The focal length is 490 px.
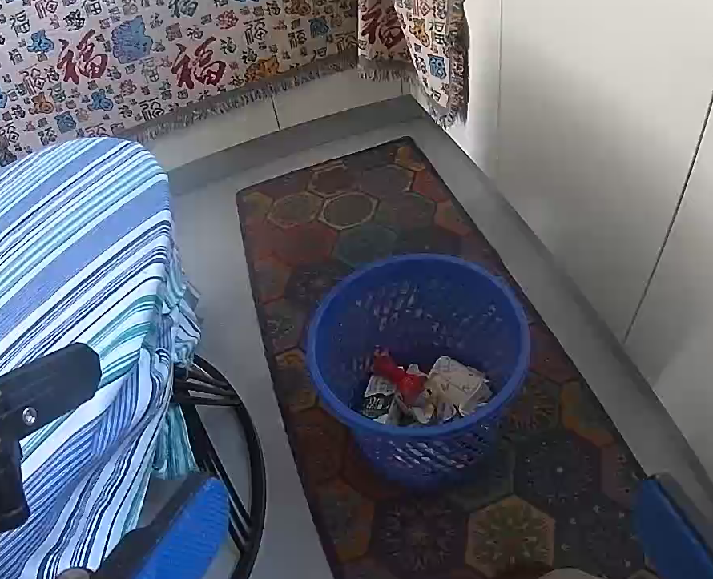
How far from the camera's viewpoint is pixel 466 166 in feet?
3.759

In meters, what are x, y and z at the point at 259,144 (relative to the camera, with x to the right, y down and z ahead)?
(-0.256, -0.374, 1.219)

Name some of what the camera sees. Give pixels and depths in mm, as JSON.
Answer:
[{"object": "patterned rug", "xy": [357, 207], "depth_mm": 1097}, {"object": "blue basket", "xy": [418, 367], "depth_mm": 685}]

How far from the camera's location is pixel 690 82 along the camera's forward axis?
378mm

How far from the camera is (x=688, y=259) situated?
46.9 cm

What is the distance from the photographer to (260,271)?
1009 mm

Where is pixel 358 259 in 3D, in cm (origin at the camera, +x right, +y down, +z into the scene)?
(0.3, -5.9, 98.3)

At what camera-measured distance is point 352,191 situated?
3.755 feet

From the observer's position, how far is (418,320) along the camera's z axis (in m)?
0.695

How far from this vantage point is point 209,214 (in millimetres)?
1183

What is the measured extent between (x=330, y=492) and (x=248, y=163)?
895 millimetres

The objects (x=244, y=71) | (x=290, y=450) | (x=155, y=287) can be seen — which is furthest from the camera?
(x=244, y=71)

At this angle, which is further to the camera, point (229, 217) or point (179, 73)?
point (229, 217)

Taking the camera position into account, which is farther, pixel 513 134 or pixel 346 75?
pixel 346 75

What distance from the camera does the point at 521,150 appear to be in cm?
77.3

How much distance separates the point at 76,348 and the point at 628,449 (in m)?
0.722

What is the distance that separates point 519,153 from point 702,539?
80.2 cm

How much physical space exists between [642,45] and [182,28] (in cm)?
89.8
